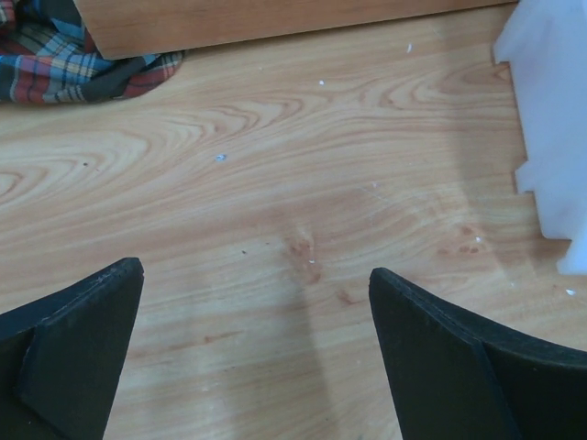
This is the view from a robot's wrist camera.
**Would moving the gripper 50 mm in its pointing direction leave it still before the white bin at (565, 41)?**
Yes

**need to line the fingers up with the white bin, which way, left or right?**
Right

